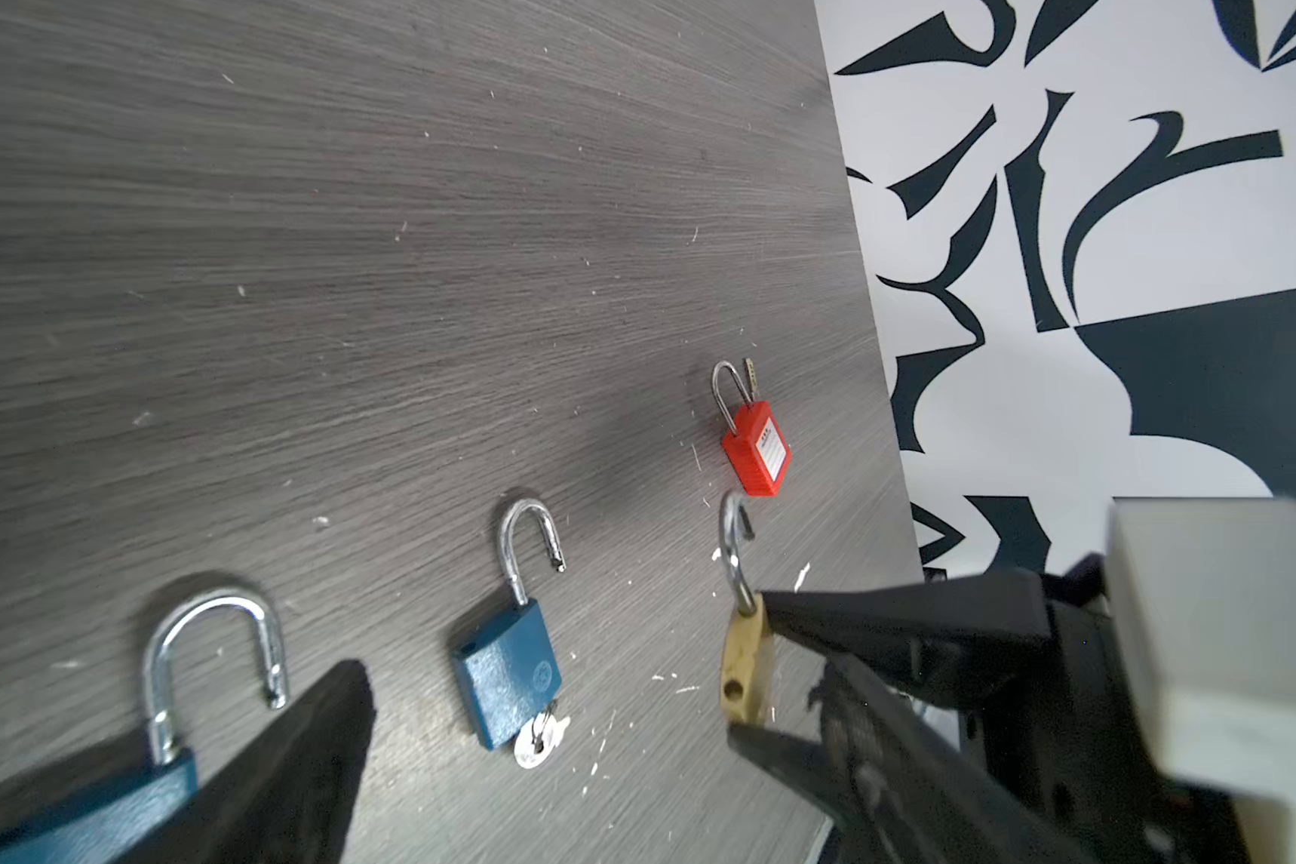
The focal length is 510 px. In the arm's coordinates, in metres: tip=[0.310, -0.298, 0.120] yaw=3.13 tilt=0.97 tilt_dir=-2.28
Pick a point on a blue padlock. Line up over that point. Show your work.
Blue padlock: pixel (509, 677)
Going straight down, the gripper lands at: (367, 620)
Offset right in the picture ≈ 0.048 m
Offset up in the picture ≈ -0.022 m
Picture right, in the arm's axes = (cos(yaw), sin(yaw)) = (cos(3.13), sin(3.13)) = (-1.000, 0.012)
Picture up, in the arm's axes = (-sin(yaw), cos(yaw)) = (-0.012, -1.000)
Move = offset right × picture right + offset up × picture up = 0.048 × (-1.000, 0.012) + (-0.022) × (-0.012, -1.000) = (-0.048, 0.023) m
Goal = tip + move = (0.310, -0.298) + (-0.048, 0.023) = (0.262, -0.275) m
Length of the move = √((-0.048)² + 0.023²) = 0.053 m
Already lined up (within 0.02 m)? 0.053 ≥ 0.02, so no
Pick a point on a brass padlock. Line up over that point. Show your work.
Brass padlock: pixel (746, 674)
Going straight down, the gripper lands at: (367, 620)
Offset right in the picture ≈ 0.075 m
Offset up in the picture ≈ -0.012 m
Picture right, in the arm's axes = (cos(yaw), sin(yaw)) = (cos(3.13), sin(3.13)) = (-1.000, 0.012)
Picture up, in the arm's axes = (-sin(yaw), cos(yaw)) = (-0.012, -1.000)
Move = offset right × picture right + offset up × picture up = 0.075 × (-1.000, 0.012) + (-0.012) × (-0.012, -1.000) = (-0.075, 0.013) m
Goal = tip + move = (0.310, -0.298) + (-0.075, 0.013) = (0.235, -0.285) m
Length of the move = √((-0.075)² + 0.013²) = 0.076 m
Already lined up (within 0.02 m)? 0.076 ≥ 0.02, so no
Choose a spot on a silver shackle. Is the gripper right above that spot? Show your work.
Silver shackle: pixel (243, 599)
Going straight down, the gripper lands at: (367, 620)
Offset right in the picture ≈ -0.037 m
Offset up in the picture ≈ 0.011 m
Picture right, in the arm's axes = (cos(yaw), sin(yaw)) = (cos(3.13), sin(3.13)) = (-1.000, 0.012)
Picture up, in the arm's axes = (-sin(yaw), cos(yaw)) = (-0.012, -1.000)
Move = offset right × picture right + offset up × picture up = -0.037 × (-1.000, 0.012) + 0.011 × (-0.012, -1.000) = (0.037, -0.011) m
Goal = tip + move = (0.310, -0.298) + (0.037, -0.011) = (0.347, -0.309) m
Length of the move = √(0.037² + (-0.011)²) = 0.039 m
Lined up (within 0.02 m)? 0.039 ≥ 0.02, so no
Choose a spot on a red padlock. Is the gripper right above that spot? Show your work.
Red padlock: pixel (756, 445)
Going straight down, the gripper lands at: (367, 620)
Offset right in the picture ≈ 0.223 m
Offset up in the picture ≈ 0.073 m
Picture right, in the arm's axes = (cos(yaw), sin(yaw)) = (cos(3.13), sin(3.13)) = (-1.000, 0.012)
Picture up, in the arm's axes = (-sin(yaw), cos(yaw)) = (-0.012, -1.000)
Move = offset right × picture right + offset up × picture up = 0.223 × (-1.000, 0.012) + 0.073 × (-0.012, -1.000) = (-0.224, -0.070) m
Goal = tip + move = (0.310, -0.298) + (-0.224, -0.070) = (0.086, -0.368) m
Length of the move = √((-0.224)² + (-0.070)²) = 0.235 m
Lined up (within 0.02 m)? 0.235 ≥ 0.02, so no
